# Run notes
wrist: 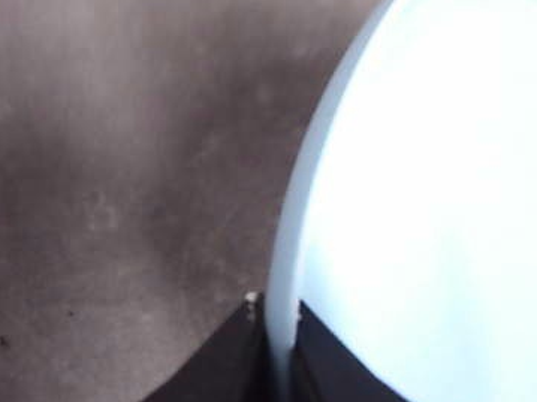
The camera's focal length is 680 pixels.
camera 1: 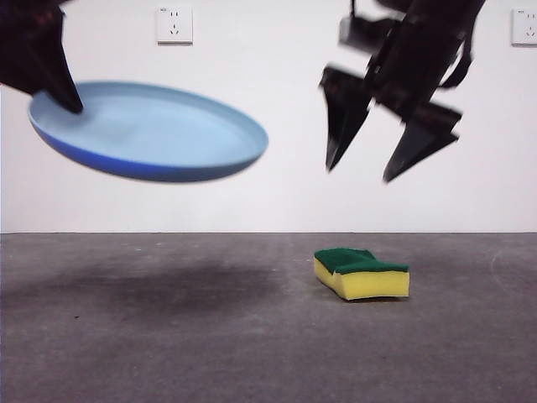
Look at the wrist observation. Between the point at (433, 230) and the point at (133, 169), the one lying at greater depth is the point at (133, 169).
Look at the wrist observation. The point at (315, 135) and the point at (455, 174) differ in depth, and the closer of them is the point at (315, 135).
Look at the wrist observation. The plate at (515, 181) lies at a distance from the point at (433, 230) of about 1.4 in.
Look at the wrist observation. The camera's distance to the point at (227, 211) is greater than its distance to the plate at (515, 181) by 5.5 in.
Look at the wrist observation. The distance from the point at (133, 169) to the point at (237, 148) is 2.1 in.
